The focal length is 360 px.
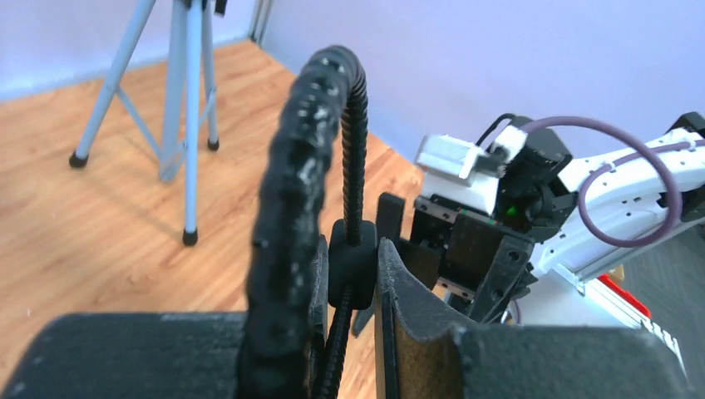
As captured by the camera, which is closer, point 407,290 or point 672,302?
point 407,290

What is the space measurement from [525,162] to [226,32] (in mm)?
806

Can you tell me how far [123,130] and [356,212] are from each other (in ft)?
1.978

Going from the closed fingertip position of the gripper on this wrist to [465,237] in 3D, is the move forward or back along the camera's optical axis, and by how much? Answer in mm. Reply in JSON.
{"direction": "forward", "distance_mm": 128}

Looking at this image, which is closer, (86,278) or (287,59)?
(86,278)

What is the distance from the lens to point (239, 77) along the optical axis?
783 mm

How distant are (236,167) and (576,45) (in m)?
0.648

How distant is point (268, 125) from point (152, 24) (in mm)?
277

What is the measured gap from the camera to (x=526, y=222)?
1.133 ft

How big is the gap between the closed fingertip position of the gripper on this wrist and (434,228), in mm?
165

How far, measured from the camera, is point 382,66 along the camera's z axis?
83.7cm

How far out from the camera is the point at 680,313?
263.3cm

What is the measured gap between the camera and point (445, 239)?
0.993 feet

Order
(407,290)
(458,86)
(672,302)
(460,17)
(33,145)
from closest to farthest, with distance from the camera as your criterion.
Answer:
(407,290) < (33,145) < (460,17) < (458,86) < (672,302)

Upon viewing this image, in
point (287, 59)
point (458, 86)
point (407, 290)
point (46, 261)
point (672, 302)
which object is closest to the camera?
point (407, 290)

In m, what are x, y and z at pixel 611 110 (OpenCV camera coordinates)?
(0.476, -0.175, 0.670)

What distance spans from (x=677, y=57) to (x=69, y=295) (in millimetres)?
941

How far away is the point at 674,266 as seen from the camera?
10.200ft

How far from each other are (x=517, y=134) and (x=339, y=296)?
0.223m

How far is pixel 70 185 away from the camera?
47.7 centimetres

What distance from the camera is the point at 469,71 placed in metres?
0.754

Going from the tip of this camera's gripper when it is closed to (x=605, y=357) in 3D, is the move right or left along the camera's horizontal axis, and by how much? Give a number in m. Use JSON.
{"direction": "right", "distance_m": 0.024}

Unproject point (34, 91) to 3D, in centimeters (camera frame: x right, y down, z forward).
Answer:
(-50.0, -17.2, 54.7)

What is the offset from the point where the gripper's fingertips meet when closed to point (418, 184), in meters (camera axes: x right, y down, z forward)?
(0.137, -0.060, 0.671)

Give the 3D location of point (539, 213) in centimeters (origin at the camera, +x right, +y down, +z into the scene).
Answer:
(17.2, 1.0, 34.1)

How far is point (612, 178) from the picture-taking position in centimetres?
39.2

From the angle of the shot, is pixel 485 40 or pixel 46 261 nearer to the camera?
pixel 46 261
